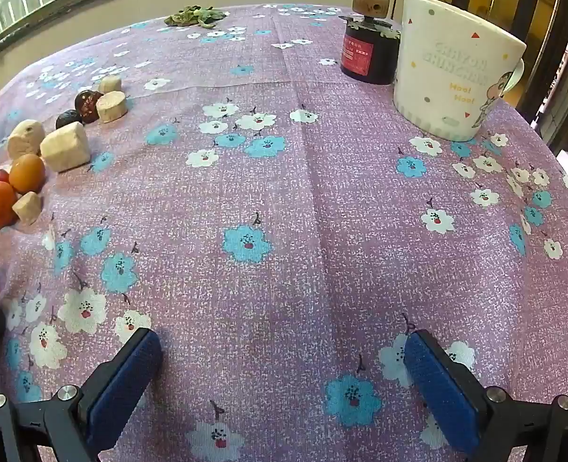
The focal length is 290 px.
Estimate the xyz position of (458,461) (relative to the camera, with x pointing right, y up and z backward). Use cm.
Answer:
(7.4, -9.4, -7.5)

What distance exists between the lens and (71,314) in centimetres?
10.9

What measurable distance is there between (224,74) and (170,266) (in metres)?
0.208

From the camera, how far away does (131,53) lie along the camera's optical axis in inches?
12.83

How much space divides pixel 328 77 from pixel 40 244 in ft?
0.895

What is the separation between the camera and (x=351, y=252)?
0.443 ft

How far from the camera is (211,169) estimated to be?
167 mm

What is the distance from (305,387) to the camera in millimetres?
99

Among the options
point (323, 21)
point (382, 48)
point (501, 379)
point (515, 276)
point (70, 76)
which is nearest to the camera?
point (501, 379)

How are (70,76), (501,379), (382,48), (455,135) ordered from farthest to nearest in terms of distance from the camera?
1. (70,76)
2. (382,48)
3. (455,135)
4. (501,379)

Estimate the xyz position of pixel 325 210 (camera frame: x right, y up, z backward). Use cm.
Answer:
(2.1, 1.0, -15.0)

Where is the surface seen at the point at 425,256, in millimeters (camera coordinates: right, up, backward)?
(71, -12, -134)

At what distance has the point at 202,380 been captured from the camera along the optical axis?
3.90 inches

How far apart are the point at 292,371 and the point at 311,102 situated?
0.196 metres

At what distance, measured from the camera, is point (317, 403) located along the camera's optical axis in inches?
3.74

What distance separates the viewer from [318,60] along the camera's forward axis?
0.909ft

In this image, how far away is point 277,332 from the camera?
11.2 centimetres

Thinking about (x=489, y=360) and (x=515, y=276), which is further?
(x=515, y=276)

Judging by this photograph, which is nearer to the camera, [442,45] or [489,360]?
[489,360]

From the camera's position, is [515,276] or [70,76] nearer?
[515,276]

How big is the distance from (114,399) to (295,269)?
9.1cm

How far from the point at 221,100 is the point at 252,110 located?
0.033 m

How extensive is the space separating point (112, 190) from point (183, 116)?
0.270ft
